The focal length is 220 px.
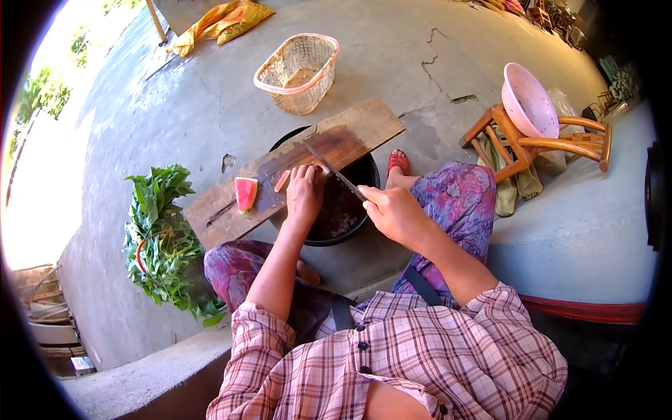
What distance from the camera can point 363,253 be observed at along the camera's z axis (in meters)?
0.822

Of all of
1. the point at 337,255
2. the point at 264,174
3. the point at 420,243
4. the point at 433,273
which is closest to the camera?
the point at 420,243

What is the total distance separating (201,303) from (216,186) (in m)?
0.413

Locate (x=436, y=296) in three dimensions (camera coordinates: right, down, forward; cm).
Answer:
(21.2, 20.7, 37.9)

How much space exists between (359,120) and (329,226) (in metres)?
0.367

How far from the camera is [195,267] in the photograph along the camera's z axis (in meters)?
0.588

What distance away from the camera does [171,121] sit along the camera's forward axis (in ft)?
3.527

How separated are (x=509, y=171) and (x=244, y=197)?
96.5 cm

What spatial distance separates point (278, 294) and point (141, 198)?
66.4 centimetres

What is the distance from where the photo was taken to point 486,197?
381mm

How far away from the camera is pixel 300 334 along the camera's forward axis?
36.4 cm

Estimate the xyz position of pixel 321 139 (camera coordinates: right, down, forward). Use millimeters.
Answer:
(-33, -142, 522)

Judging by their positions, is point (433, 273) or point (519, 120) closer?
point (433, 273)

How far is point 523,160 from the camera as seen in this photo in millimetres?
578

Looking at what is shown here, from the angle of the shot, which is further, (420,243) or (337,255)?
(337,255)

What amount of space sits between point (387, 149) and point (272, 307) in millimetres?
816

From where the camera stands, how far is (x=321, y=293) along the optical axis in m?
0.476

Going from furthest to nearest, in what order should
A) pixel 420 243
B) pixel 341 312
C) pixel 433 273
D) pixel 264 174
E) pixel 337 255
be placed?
pixel 337 255, pixel 264 174, pixel 433 273, pixel 341 312, pixel 420 243

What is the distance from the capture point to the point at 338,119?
0.535 meters

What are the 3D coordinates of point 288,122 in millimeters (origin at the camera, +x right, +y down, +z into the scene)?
(-226, -365, 993)

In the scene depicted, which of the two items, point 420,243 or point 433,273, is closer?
point 420,243

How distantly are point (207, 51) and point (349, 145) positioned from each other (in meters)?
1.711

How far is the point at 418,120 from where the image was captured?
0.954 m
